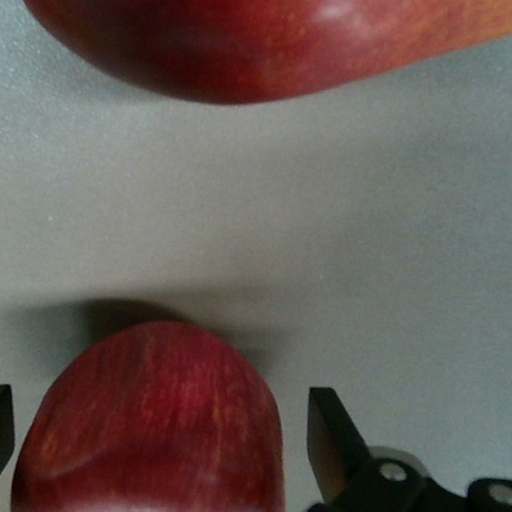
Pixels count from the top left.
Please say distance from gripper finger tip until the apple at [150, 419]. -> It's 5.7 centimetres.
